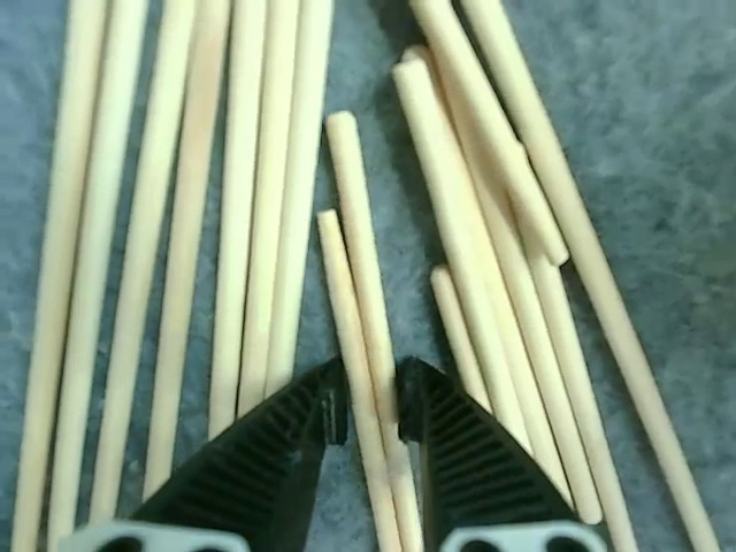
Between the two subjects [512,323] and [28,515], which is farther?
[28,515]

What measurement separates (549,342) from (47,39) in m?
0.115

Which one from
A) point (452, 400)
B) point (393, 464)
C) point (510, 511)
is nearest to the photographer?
point (510, 511)

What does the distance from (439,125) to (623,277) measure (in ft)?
0.172

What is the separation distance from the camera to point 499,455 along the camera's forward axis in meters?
0.091

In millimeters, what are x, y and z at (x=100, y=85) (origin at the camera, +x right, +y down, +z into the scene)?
(-51, -35, 95)

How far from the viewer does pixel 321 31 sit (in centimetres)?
9.2

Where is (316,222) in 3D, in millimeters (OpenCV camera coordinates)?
(-13, -11, 108)

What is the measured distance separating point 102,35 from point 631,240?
109 mm

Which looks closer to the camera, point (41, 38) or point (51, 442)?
point (41, 38)

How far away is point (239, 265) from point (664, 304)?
0.092m

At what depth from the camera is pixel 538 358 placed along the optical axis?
0.114m

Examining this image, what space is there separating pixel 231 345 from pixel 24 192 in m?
0.051

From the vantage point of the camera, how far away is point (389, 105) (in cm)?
9.9

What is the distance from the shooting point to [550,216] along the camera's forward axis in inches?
4.05

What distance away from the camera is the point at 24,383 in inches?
4.70

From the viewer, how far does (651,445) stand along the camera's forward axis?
12.7cm

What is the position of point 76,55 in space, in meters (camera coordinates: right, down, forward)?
(-0.054, -0.039, 0.092)

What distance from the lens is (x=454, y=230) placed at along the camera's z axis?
102 mm

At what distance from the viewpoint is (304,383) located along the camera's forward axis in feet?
0.362

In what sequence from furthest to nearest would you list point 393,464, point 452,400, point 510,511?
point 393,464 > point 452,400 > point 510,511

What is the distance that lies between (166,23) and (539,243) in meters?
0.080

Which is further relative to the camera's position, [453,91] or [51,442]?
[51,442]
